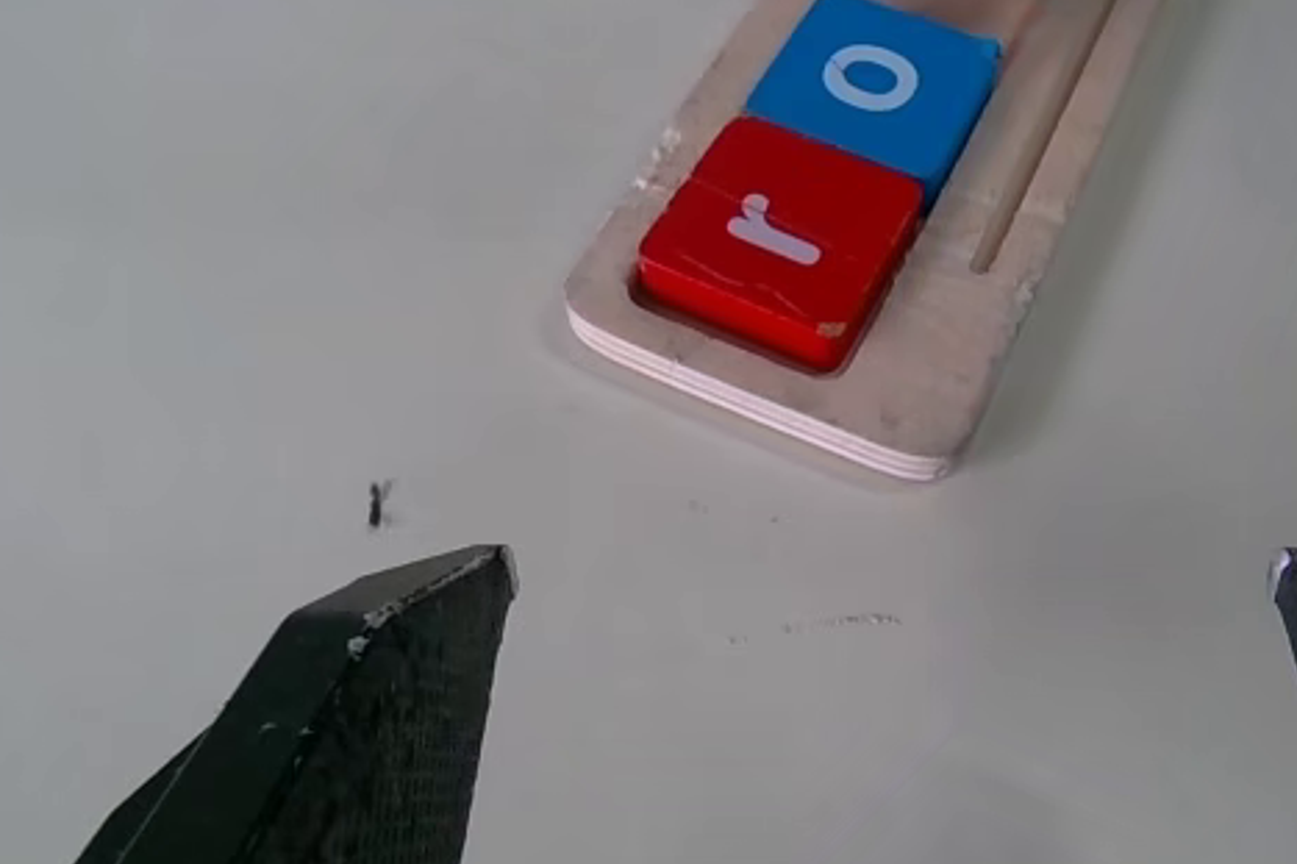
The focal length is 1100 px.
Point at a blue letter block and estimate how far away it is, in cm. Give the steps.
Position in the image: (876, 81)
Edges: (793, 35), (970, 128)
Size in the image = sqrt((970 - 793)^2 + (128 - 35)^2) = 200 px
True size: about 3.1 cm
Distance = focal length * true size / size in the image = 1100 * 3.1 / 200 = 17.1 cm
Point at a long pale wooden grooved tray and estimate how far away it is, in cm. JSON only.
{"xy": [898, 409], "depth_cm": 14.5}
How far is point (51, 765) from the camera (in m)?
0.120
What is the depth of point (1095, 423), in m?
0.149
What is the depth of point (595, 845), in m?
0.119
